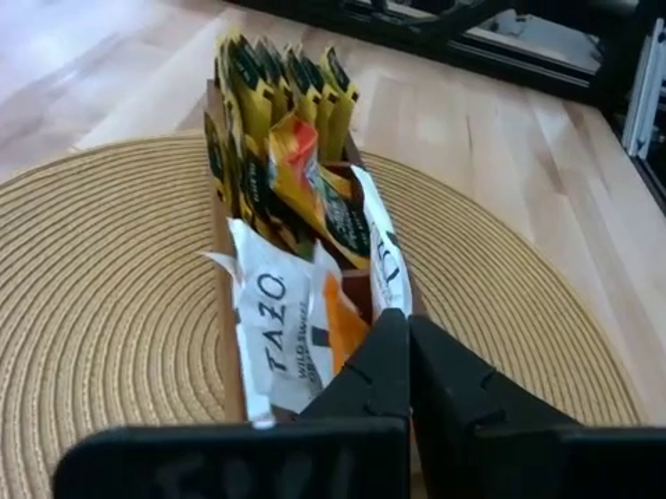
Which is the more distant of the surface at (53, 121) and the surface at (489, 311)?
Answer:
The surface at (53, 121).
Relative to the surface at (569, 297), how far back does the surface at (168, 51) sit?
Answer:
13.1 centimeters.
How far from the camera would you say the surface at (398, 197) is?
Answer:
31.5 centimeters.
